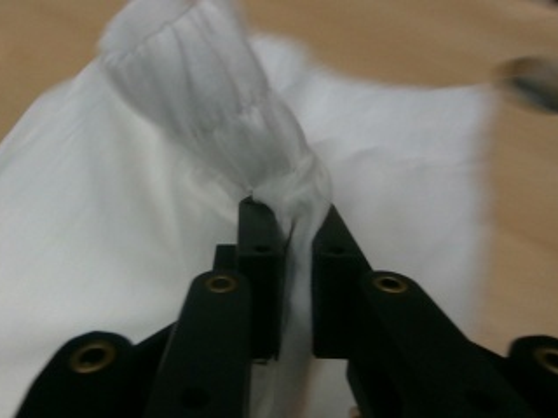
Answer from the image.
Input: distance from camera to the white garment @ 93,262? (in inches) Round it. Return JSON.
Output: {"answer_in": 6}
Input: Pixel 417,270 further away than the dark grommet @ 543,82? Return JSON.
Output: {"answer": false}
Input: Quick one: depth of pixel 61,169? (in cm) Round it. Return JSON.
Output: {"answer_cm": 17}
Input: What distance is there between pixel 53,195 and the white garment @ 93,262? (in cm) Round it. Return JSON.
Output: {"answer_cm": 4}
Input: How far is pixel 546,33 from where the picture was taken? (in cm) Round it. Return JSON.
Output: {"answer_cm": 26}
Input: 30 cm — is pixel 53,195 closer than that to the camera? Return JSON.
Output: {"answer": true}
